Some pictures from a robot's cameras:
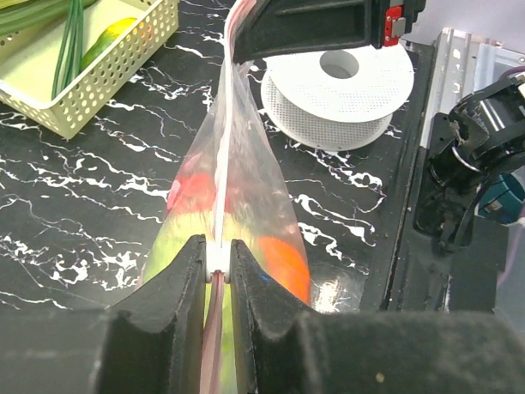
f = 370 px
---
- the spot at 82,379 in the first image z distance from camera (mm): 29
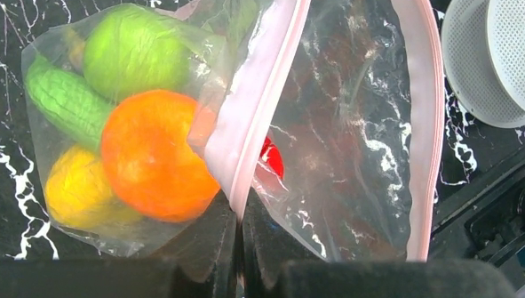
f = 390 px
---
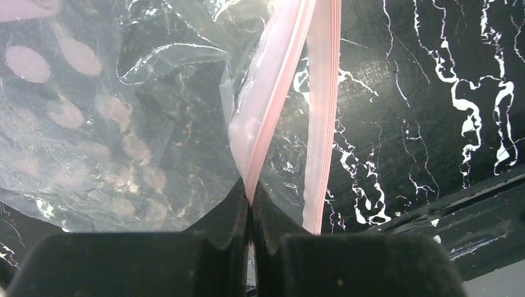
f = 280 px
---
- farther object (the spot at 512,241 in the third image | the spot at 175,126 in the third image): spot at 512,241 in the third image
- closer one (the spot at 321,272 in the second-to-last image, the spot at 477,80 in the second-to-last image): spot at 321,272 in the second-to-last image
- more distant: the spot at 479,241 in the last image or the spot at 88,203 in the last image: spot at 479,241 in the last image
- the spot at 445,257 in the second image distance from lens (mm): 473
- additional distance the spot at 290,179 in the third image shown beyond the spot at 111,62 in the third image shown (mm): 57
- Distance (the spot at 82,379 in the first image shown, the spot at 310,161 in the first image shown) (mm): 501
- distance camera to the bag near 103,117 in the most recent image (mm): 279
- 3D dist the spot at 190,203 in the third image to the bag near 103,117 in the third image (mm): 131
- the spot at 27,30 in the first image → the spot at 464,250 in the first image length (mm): 703
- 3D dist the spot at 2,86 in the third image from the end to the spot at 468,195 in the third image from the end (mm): 596
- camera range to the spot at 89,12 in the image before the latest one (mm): 349
